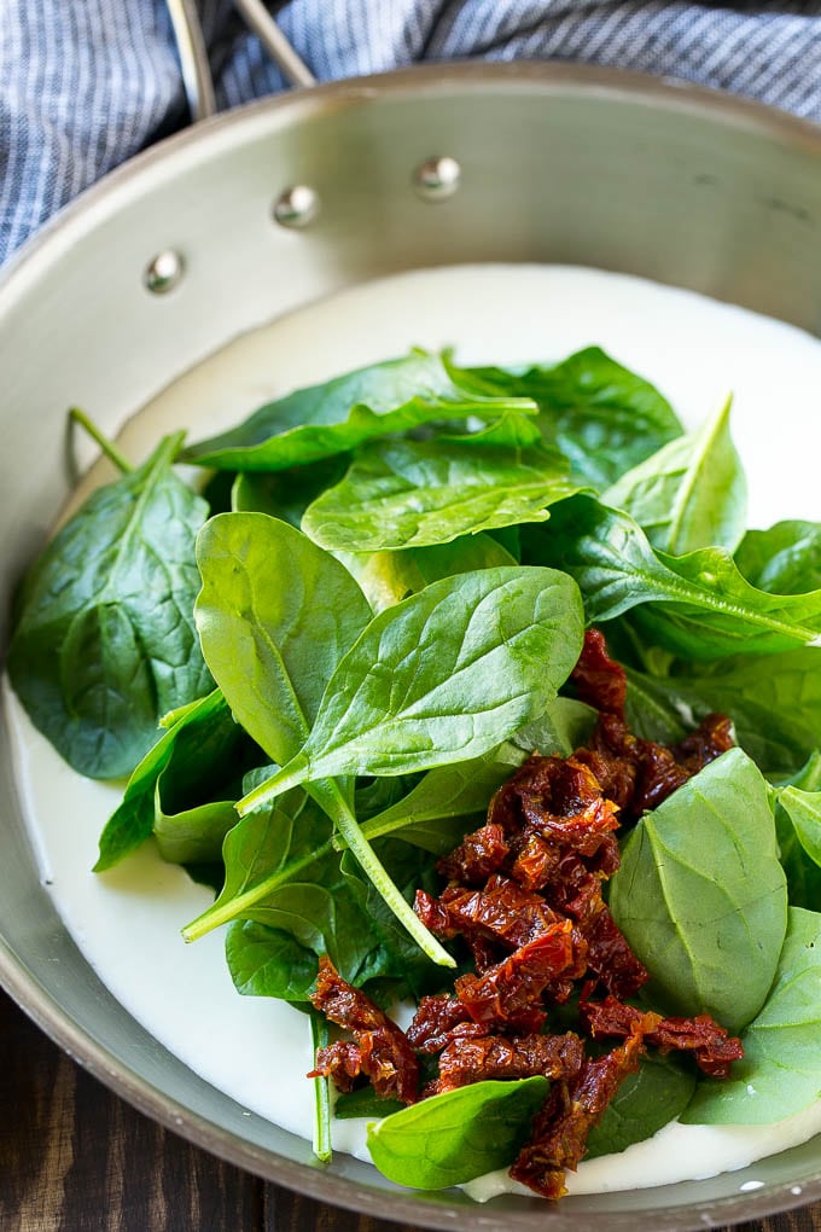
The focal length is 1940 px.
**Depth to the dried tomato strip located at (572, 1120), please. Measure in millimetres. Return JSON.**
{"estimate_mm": 364}

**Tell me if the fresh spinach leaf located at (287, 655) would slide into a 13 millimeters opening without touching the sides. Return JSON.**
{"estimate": false}

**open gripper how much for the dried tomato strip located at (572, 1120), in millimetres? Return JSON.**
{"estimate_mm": 10}

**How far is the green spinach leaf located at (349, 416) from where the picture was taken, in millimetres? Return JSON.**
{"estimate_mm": 445}

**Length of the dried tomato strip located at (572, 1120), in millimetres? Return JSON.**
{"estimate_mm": 35}

